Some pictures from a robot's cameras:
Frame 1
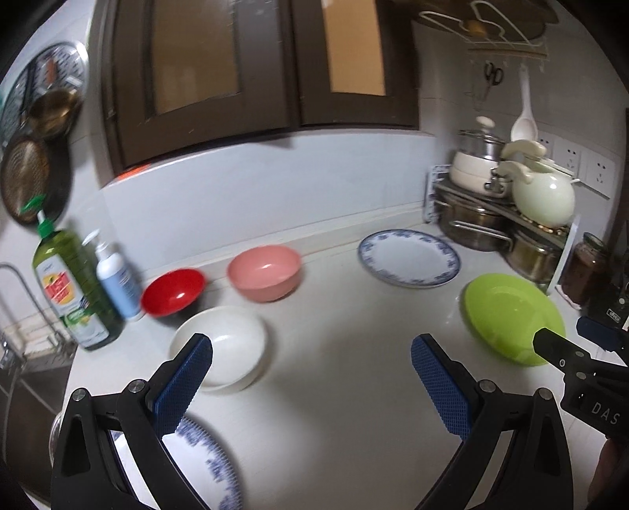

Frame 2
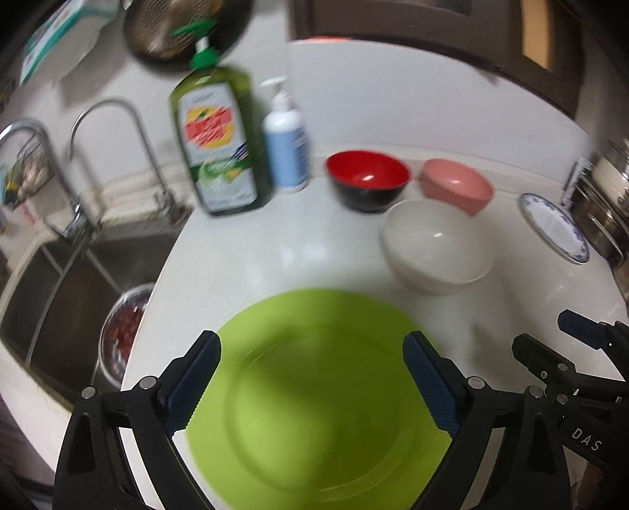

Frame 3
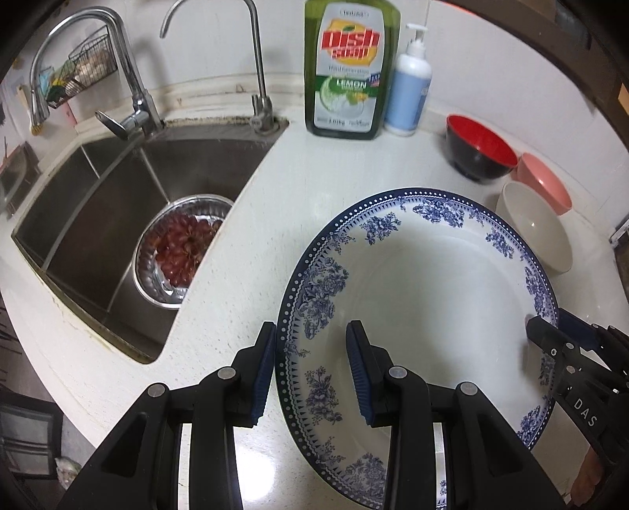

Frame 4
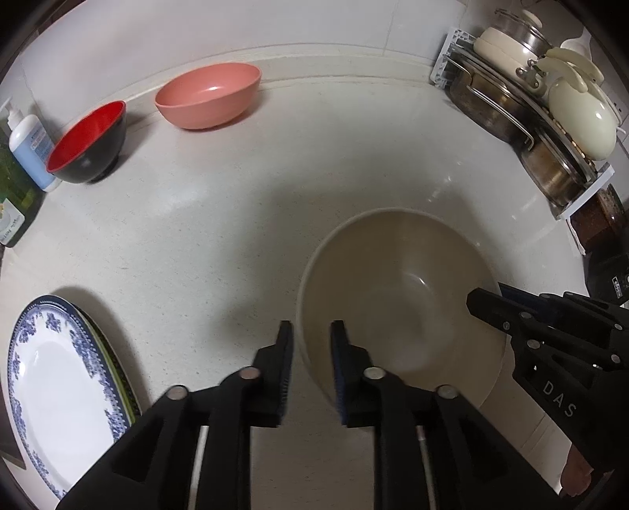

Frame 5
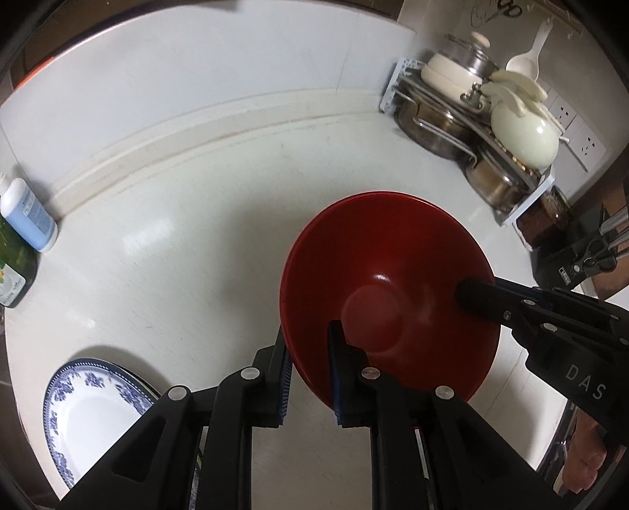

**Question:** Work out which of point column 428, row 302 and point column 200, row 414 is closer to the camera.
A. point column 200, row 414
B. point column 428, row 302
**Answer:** A

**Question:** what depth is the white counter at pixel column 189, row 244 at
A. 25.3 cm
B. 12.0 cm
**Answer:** A

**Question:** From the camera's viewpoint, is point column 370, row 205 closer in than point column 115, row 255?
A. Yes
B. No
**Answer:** A

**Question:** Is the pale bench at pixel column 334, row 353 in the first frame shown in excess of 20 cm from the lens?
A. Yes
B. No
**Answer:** A

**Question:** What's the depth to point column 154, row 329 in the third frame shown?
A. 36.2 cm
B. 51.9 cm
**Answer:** A

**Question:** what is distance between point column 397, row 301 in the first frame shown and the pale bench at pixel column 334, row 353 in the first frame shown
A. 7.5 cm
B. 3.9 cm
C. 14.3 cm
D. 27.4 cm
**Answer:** C

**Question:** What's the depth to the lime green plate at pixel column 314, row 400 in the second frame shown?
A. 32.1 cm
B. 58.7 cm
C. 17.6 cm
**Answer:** C

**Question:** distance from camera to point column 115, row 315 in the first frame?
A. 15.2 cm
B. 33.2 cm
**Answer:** B

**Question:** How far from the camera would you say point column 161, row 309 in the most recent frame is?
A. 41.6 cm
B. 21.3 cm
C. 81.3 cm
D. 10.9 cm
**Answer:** B

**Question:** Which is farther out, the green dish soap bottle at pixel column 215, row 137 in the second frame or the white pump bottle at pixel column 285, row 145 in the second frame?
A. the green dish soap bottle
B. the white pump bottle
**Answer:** B

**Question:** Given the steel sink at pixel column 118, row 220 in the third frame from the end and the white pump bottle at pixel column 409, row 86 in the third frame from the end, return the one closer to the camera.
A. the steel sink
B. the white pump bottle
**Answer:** B

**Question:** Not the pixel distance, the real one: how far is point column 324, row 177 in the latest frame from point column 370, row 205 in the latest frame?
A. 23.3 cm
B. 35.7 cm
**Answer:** A

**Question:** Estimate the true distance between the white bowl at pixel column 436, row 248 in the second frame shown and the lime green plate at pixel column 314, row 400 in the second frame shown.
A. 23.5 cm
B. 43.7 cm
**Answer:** A

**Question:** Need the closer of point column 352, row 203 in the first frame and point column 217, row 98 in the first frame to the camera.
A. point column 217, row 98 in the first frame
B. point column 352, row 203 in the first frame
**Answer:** A

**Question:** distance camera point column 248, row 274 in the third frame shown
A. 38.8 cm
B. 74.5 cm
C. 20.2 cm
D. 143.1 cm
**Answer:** C

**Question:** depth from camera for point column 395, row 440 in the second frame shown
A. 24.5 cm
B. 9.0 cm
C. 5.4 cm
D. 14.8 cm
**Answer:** D

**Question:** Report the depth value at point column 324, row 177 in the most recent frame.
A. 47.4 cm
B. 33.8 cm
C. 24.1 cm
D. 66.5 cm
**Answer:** B

